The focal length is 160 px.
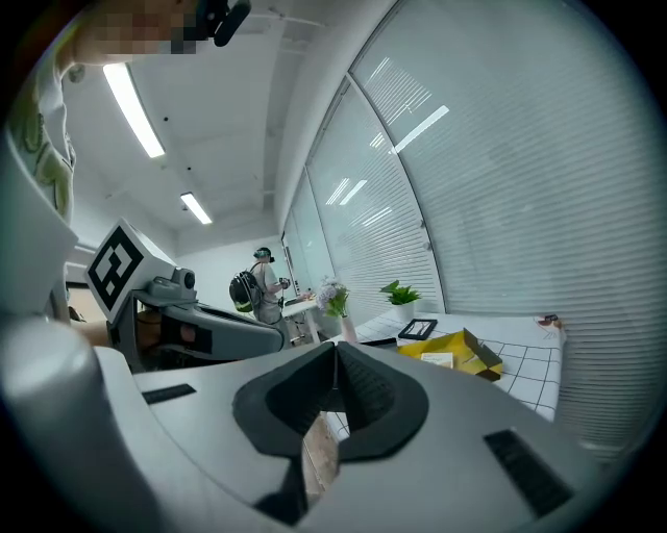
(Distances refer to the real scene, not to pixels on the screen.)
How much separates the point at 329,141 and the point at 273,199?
337.0 cm

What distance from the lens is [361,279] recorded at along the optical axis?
49.34 inches

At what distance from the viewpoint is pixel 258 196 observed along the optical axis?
143.54 inches

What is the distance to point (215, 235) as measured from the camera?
3.778m

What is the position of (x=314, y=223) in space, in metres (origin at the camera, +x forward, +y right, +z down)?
(1.843, -0.247, -0.507)

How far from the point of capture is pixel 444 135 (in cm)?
44.0

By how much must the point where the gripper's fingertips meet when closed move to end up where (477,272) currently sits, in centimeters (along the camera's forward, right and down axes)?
(38.1, 56.0, -2.7)

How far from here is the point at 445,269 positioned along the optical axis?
2.019ft

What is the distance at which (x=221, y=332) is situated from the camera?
101 mm

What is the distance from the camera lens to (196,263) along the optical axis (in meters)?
3.523

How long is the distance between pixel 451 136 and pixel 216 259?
4979 millimetres

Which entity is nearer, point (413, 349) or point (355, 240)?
point (413, 349)

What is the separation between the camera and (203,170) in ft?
6.987

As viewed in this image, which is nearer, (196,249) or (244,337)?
(244,337)

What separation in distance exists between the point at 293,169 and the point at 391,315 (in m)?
2.255

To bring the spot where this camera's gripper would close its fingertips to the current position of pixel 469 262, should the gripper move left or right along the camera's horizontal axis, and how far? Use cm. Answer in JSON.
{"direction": "right", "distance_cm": 53.9}

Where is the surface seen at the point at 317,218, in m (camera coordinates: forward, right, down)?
(1.720, -0.197, -0.534)

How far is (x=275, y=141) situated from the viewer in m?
2.239

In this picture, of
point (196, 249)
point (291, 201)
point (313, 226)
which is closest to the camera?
point (313, 226)

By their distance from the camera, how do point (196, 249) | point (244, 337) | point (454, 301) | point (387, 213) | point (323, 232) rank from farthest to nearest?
point (196, 249), point (323, 232), point (387, 213), point (454, 301), point (244, 337)

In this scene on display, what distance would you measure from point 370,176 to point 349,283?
90.7 cm

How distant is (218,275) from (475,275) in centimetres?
491.0

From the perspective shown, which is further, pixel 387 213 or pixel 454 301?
pixel 387 213

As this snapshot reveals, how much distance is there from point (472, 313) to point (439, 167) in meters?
0.623

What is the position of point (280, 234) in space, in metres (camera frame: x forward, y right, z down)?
(4.128, -1.471, -0.841)

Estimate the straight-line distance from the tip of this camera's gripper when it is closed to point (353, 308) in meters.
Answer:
1.429

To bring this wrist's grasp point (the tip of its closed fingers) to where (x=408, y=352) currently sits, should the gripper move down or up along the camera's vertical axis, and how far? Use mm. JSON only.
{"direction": "down", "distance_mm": 217}
